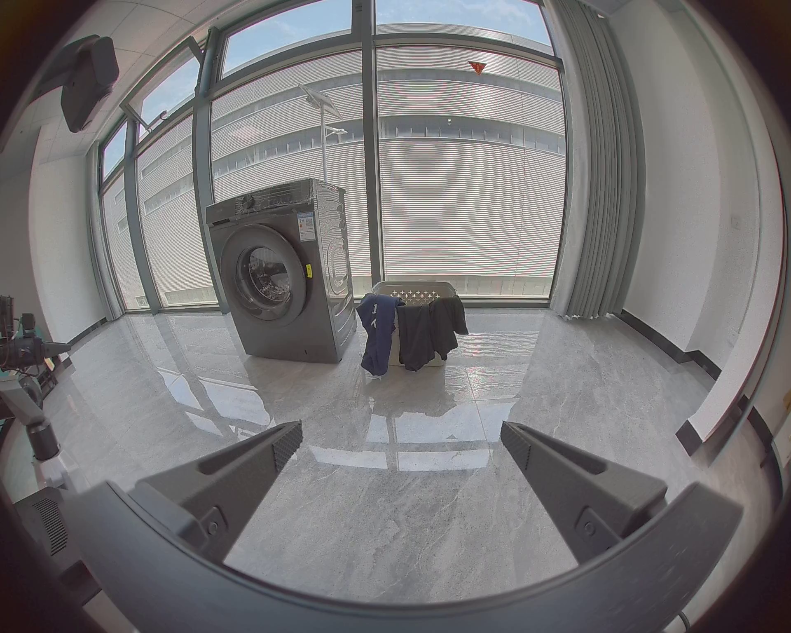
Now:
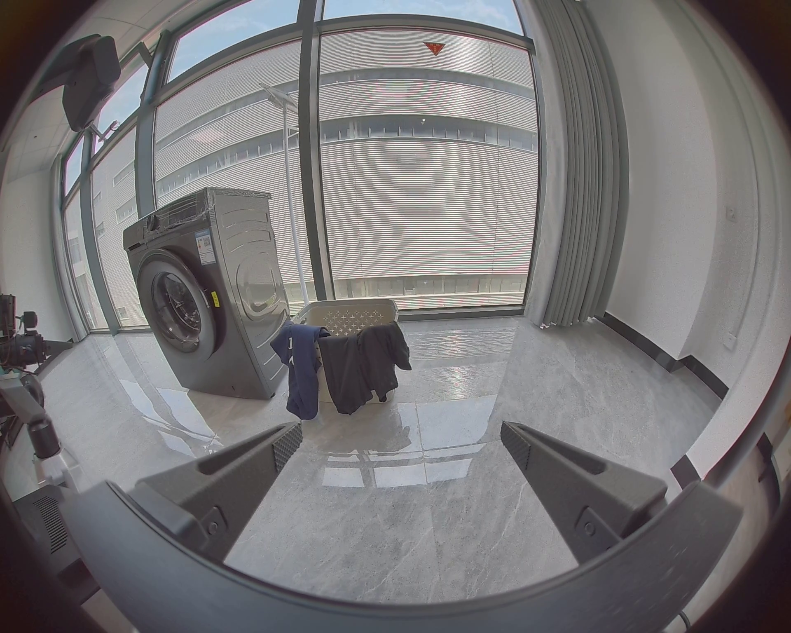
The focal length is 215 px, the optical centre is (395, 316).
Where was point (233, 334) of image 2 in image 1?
[319, 303]
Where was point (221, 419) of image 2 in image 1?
[292, 379]
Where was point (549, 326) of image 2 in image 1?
[572, 318]
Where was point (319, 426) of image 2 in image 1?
[387, 382]
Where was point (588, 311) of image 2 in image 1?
[606, 307]
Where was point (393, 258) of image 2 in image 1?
[438, 251]
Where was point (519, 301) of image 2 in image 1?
[545, 294]
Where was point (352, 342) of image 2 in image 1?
[425, 309]
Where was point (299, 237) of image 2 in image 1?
[358, 229]
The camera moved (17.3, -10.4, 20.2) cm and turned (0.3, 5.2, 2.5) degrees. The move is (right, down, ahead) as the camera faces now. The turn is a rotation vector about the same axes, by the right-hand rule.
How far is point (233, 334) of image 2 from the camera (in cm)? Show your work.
Same point in image 1: (319, 303)
Lens distortion: too large to triangulate
Estimated depth ≈ 65.2 cm
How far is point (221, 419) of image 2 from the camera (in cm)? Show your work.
Same point in image 1: (292, 379)
Lens distortion: too large to triangulate
Estimated depth ≈ 69.1 cm
